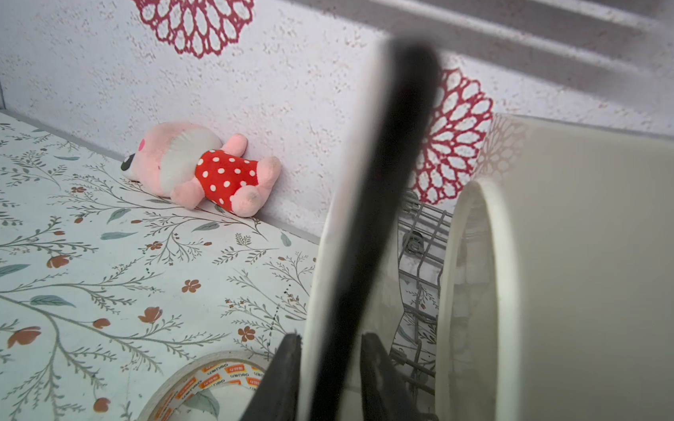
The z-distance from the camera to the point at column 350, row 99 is three hundred fifty millimetres.
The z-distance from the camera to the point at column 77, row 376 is one hundred eighty millimetres.
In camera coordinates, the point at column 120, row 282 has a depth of two hundred forty-four millimetres.
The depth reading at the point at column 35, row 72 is four hundred thirty-three millimetres.
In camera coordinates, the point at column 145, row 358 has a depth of two hundred millimetres.
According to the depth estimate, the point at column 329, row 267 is eighty-three millimetres from the camera.
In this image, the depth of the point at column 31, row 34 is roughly four hundred seven millimetres.
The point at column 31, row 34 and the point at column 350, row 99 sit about five hundred thirty-three millimetres from each other.
